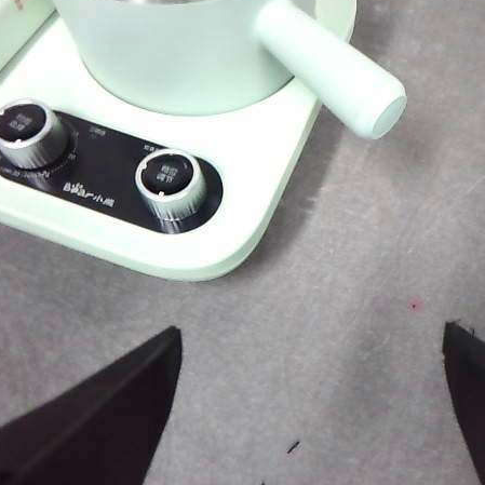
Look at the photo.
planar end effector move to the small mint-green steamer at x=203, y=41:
Left 5.5 cm, then up 6.9 cm.
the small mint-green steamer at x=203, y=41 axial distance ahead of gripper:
15.7 cm.
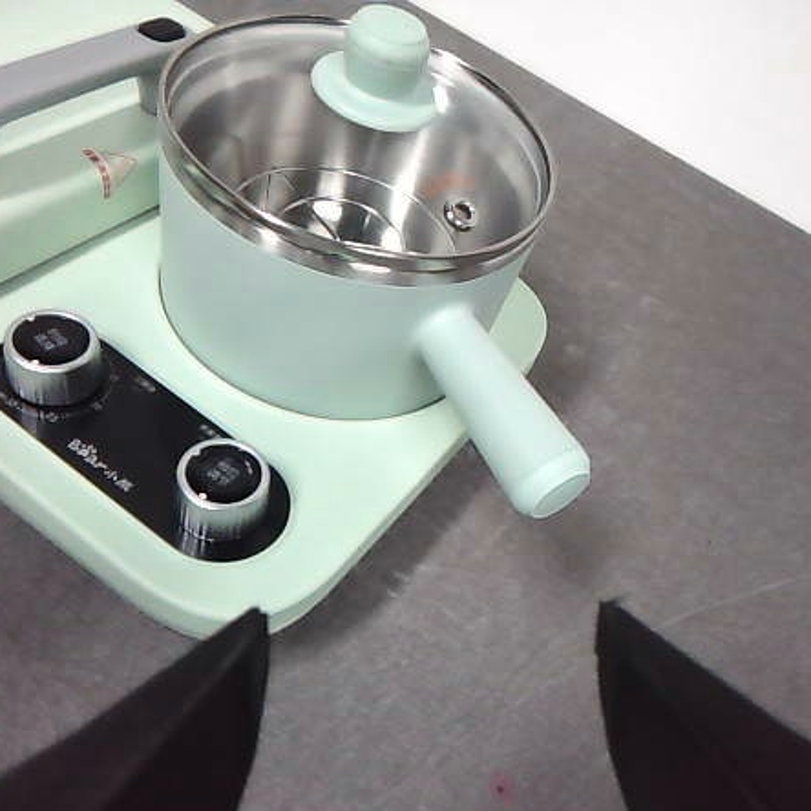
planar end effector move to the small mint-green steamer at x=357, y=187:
Left 3.4 cm, then up 4.2 cm.
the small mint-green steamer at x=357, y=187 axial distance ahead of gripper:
28.2 cm.
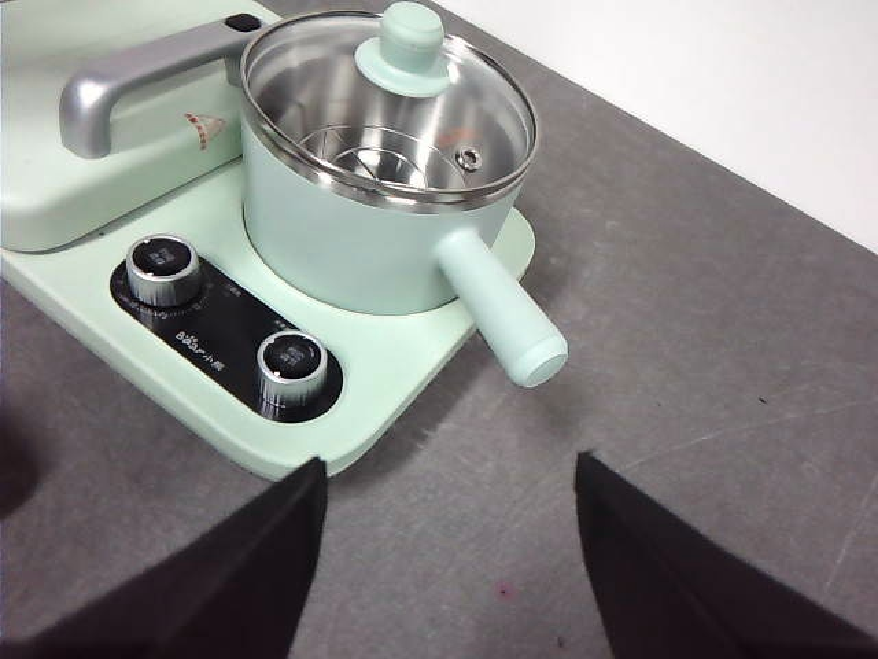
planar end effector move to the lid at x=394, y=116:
Left 3.2 cm, then up 5.7 cm.
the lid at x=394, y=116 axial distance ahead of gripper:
26.5 cm.
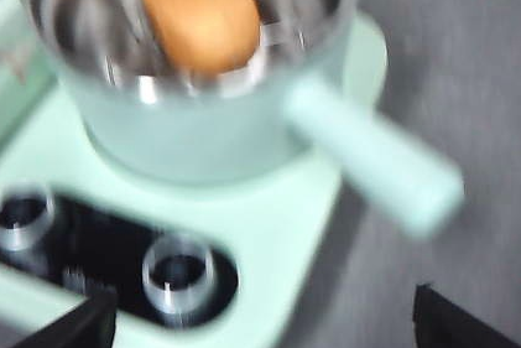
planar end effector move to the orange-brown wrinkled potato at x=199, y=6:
Left 3.1 cm, then up 5.0 cm.
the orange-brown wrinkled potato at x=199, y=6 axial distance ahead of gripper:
17.5 cm.
